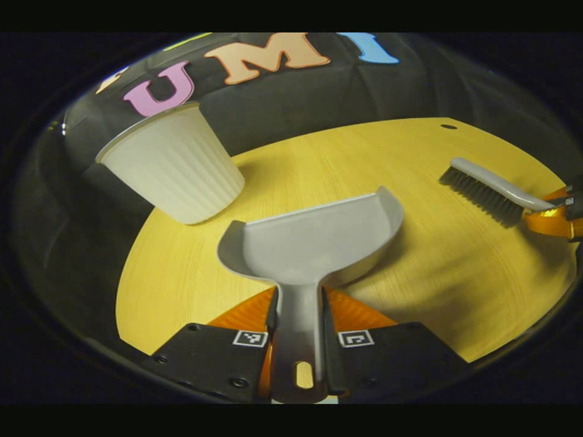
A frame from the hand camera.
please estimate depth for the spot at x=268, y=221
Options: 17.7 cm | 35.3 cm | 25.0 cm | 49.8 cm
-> 25.0 cm
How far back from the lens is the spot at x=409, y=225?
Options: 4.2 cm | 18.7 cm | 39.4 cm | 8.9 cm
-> 18.7 cm
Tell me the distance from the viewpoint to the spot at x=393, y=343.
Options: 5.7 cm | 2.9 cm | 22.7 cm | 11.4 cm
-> 5.7 cm
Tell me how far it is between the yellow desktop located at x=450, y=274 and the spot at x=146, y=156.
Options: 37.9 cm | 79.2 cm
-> 37.9 cm
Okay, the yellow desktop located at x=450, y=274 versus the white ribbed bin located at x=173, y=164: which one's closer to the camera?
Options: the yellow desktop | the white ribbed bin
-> the yellow desktop
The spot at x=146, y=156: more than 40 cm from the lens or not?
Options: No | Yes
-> No
